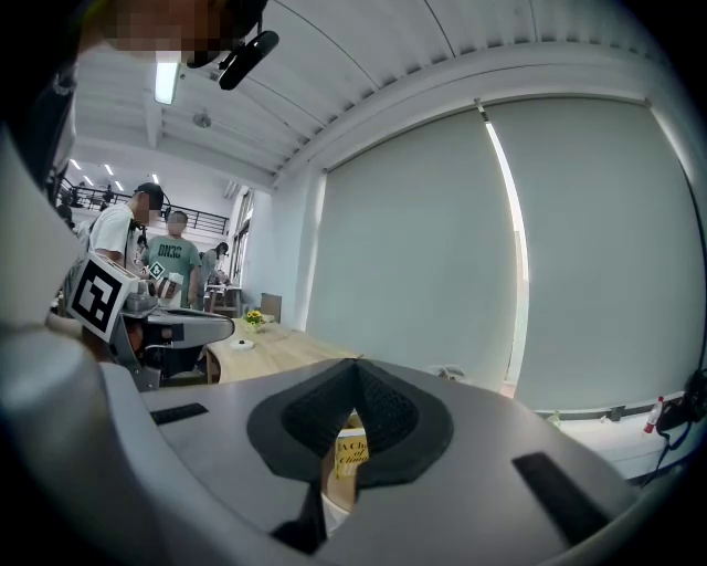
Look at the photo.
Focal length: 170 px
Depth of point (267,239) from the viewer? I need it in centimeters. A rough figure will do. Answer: about 239 centimeters
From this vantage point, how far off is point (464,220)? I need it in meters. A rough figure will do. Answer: about 0.91 meters
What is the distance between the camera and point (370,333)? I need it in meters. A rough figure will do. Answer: about 1.31 meters
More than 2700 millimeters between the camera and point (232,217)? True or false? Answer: true
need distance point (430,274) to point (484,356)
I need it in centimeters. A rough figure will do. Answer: about 61 centimeters
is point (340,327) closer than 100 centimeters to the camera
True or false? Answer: false
